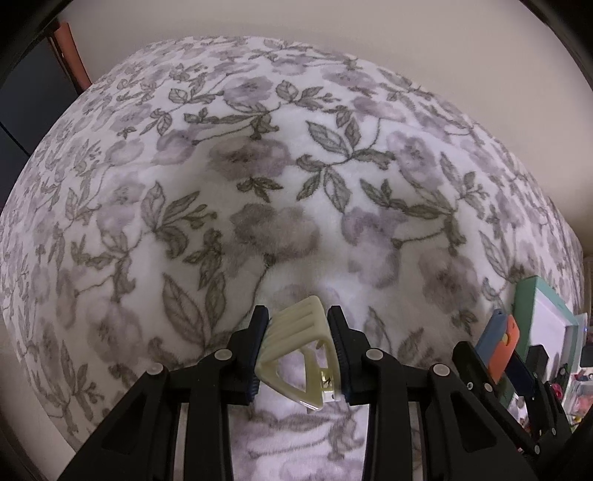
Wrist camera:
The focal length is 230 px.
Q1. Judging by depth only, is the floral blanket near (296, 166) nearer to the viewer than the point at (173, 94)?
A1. yes

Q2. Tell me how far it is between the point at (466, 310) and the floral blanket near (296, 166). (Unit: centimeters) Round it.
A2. about 20cm

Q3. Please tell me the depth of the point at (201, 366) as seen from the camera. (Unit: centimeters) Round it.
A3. about 7cm

